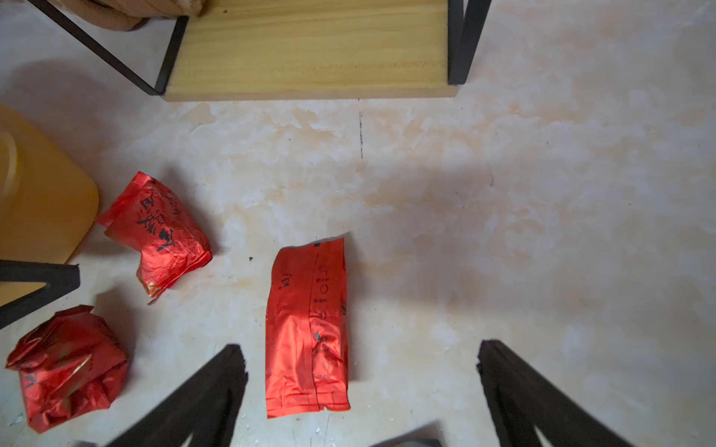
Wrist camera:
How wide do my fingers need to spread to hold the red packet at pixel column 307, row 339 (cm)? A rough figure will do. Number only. 6
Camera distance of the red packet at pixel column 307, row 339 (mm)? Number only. 166
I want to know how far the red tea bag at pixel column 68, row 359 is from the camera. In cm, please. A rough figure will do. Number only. 16
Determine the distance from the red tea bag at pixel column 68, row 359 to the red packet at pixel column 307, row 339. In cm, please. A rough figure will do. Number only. 16
